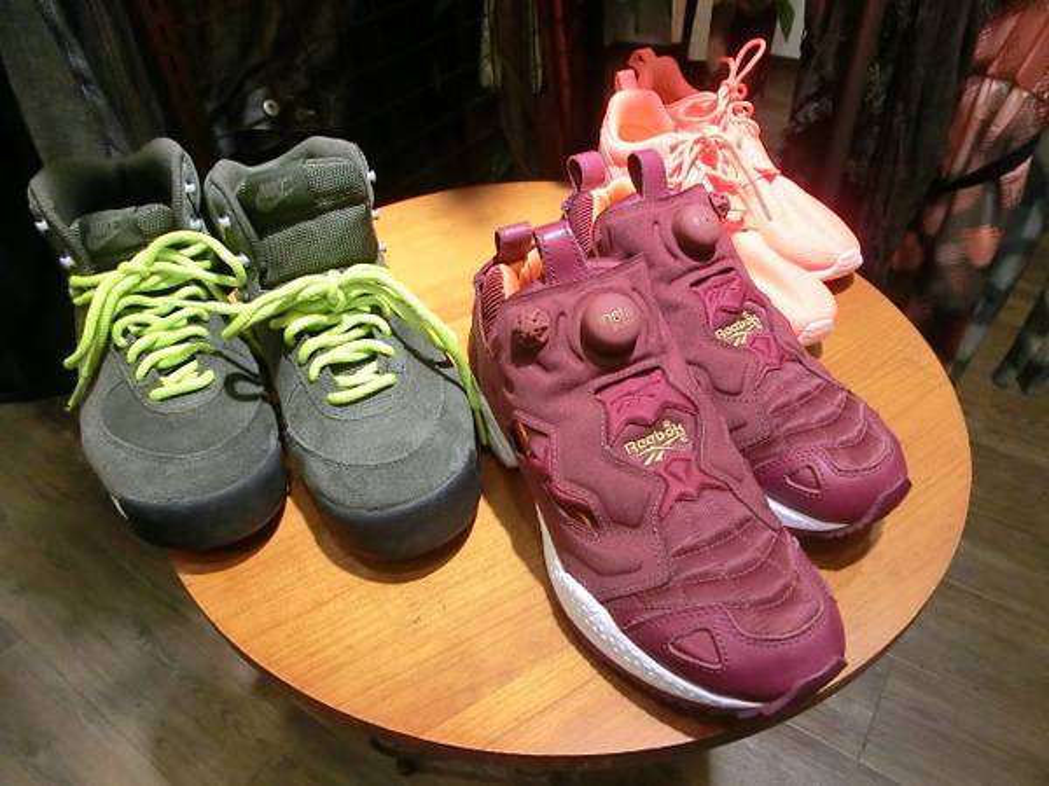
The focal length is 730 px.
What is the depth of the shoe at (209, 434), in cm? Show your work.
Edges: (111, 158), (209, 551)
Real size parallel to the image plane ≈ 26.1 cm
Apparent size = √((209 - 111)² + (551 - 158)²) = 405 px
Depth = focal length × real size / apparent size = 730 × 26.1 / 405 = 47.0 cm
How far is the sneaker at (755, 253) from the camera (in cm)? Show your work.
Edges: (600, 149), (835, 298)
Real size parallel to the image plane ≈ 23.0 cm
Apparent size = √((835 - 600)² + (298 - 149)²) = 278 px
Depth = focal length × real size / apparent size = 730 × 23.0 / 278 = 60.4 cm
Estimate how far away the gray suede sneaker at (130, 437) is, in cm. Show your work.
Edges: (114, 158), (210, 549)
Real size parallel to the image plane ≈ 26.0 cm
Apparent size = √((210 - 114)² + (549 - 158)²) = 403 px
Depth = focal length × real size / apparent size = 730 × 26.0 / 403 = 47.1 cm
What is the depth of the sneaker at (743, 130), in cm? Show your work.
Edges: (645, 47), (842, 277)
Real size parallel to the image plane ≈ 27.3 cm
Apparent size = √((842 - 645)² + (277 - 47)²) = 303 px
Depth = focal length × real size / apparent size = 730 × 27.3 / 303 = 65.8 cm
